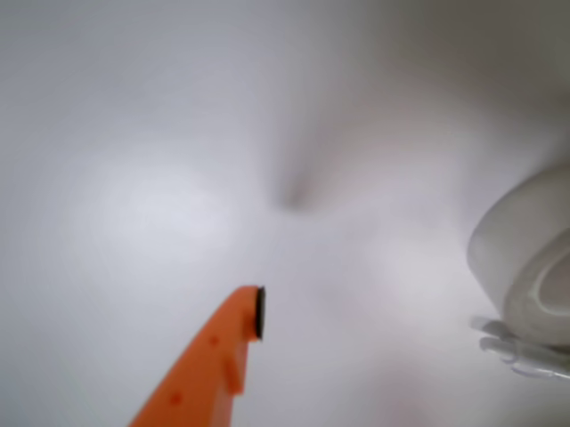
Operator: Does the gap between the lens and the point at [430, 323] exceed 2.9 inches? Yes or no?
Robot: Yes.
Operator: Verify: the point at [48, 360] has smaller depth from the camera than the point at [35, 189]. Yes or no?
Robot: No.
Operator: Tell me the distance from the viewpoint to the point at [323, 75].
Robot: 2.5 inches.
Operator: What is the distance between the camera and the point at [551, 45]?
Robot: 2.3 inches.
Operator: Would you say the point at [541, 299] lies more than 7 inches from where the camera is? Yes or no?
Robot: No.
